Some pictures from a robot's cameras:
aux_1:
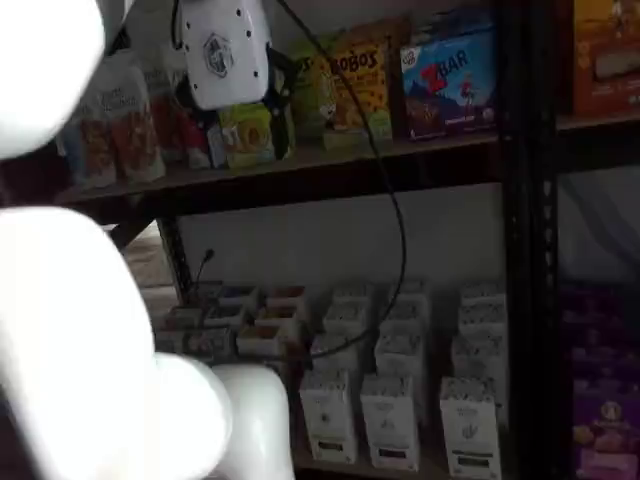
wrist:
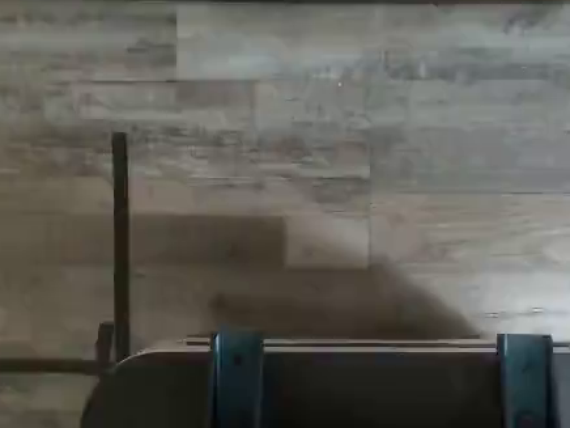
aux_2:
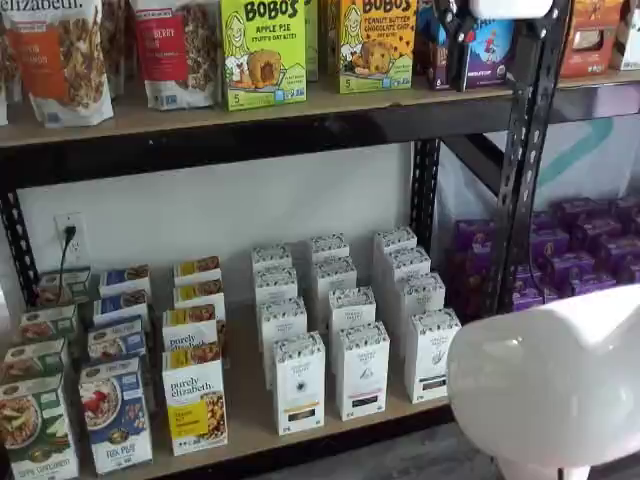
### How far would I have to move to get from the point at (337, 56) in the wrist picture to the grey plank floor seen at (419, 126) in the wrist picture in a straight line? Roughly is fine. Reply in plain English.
Around 13 centimeters, point to point.

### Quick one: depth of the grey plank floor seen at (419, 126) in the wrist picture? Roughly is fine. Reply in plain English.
The camera is 99 centimeters from the grey plank floor seen at (419, 126) in the wrist picture.

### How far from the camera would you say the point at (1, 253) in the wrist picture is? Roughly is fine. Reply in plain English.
Close to 103 centimeters.

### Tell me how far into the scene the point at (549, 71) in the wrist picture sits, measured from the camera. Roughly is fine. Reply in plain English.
Its depth is about 98 centimeters.

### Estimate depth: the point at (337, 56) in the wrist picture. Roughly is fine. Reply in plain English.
100 centimeters or so.

